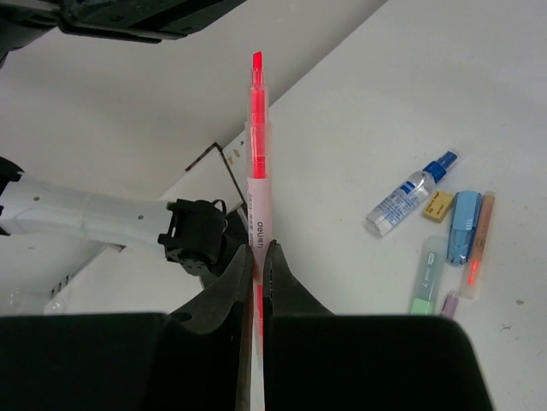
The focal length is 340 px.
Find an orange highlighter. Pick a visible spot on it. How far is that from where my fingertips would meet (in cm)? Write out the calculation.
Where the fingertips would meet: pixel (263, 251), depth ≈ 14.9 cm
Orange highlighter: pixel (470, 284), depth ≈ 33.8 cm
Forward = object depth - fingertip depth = 33.8 - 14.9 = 18.9 cm
Right of the fingertips ≈ 20.2 cm
Down from the fingertips ≈ 5.8 cm
Total distance = √(forward² + right² + down²) = √(18.9² + 20.2² + 5.8²) = 28.3 cm
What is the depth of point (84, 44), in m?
0.526
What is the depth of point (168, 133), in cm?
67.4
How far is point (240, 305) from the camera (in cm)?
8.2
